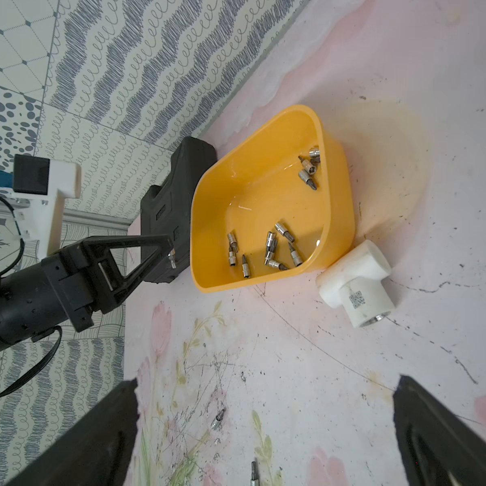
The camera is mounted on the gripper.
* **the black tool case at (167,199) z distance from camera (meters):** 0.496
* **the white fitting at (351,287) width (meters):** 0.058
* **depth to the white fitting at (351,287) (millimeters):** 232
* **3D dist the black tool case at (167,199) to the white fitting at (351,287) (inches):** 14.9
